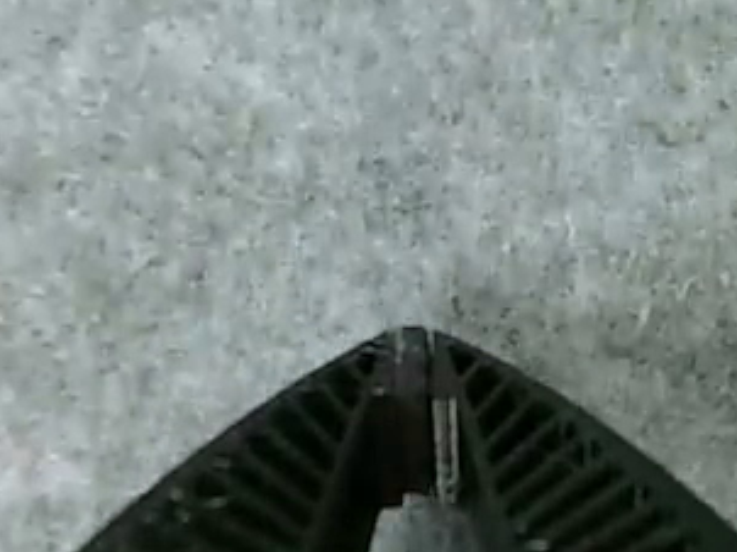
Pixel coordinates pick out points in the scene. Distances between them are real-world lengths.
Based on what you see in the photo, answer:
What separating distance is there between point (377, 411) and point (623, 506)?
1.17 inches

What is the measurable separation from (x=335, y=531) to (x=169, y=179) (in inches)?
2.19

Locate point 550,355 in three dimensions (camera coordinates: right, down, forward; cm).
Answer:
(2.2, 1.0, 13.3)

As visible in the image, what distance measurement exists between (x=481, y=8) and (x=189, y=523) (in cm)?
7.1

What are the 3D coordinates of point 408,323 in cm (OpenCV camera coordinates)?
(0.5, 0.6, 13.5)

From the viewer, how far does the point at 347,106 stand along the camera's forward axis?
137mm

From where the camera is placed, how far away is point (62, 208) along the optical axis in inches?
5.54

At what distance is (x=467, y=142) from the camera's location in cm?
13.5

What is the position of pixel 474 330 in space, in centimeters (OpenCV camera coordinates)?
(1.3, 0.7, 13.5)

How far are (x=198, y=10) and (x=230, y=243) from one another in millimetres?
29

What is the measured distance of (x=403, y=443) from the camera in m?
0.119

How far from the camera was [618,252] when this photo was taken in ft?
0.435

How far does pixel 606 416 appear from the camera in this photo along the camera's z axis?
0.435ft

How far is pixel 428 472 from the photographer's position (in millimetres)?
120

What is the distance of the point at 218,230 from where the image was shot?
13.8 centimetres

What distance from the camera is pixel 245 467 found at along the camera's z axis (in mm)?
105

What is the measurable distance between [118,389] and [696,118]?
0.255 ft

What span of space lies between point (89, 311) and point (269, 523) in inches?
2.04
